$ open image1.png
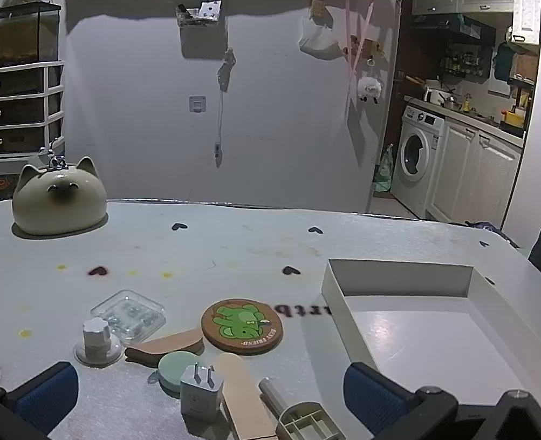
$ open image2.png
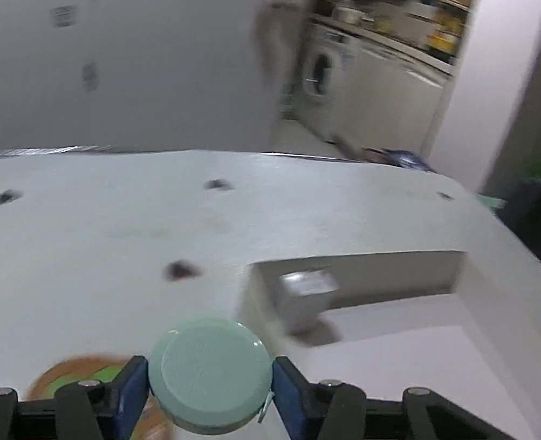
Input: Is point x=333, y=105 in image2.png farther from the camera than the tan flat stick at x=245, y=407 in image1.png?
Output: Yes
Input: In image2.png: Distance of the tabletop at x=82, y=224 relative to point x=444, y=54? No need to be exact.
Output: 208 cm
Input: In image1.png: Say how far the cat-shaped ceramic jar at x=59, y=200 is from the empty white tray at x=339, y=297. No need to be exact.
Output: 47 cm
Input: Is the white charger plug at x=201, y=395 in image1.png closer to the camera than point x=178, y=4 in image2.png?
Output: Yes
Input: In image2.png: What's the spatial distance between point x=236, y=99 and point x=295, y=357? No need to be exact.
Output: 99 cm
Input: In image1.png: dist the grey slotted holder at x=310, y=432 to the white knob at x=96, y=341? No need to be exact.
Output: 23 cm
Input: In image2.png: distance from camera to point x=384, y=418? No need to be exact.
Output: 9 cm
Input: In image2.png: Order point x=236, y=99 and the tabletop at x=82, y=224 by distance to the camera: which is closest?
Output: The tabletop at x=82, y=224
